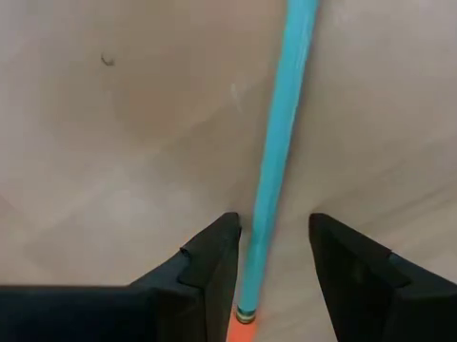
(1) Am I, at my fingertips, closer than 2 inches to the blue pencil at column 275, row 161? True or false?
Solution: true
